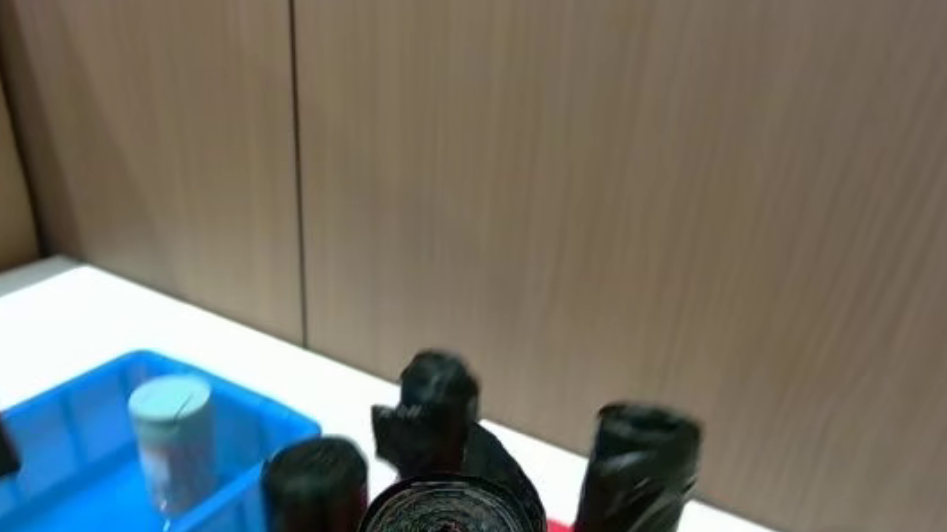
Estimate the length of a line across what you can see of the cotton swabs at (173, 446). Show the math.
Physical size ≈ 4.3 cm
Endpoints: (140, 450), (211, 442)
Size in pixels = √((211 - 140)² + (450 - 442)²) = 71 px
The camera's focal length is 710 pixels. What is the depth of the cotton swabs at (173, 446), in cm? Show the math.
Distance = focal length · physical size / size in pixels = 710 · 4.3 / 71 = 43.0 cm
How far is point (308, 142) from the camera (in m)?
0.571
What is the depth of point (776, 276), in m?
0.423
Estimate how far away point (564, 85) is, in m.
0.444
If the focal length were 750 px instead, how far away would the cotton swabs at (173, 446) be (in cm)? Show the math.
Distance = focal length · physical size / size in pixels = 750 · 4.3 / 71 = 45.4 cm
